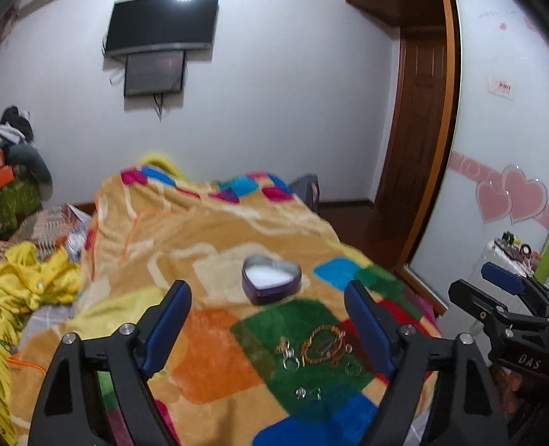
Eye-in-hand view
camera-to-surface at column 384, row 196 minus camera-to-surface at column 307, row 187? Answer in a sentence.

The difference in camera distance, the surface at column 384, row 196 minus the surface at column 307, row 187, is 1.5 feet.

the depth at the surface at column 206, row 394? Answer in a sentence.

Looking through the camera, the surface at column 206, row 394 is about 0.6 feet away.

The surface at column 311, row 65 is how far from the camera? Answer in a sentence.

Along the camera's viewing axis, the surface at column 311, row 65 is 4.6 feet out.

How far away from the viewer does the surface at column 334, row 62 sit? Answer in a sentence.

From where the picture was taken, the surface at column 334, row 62 is about 4.7 feet away.

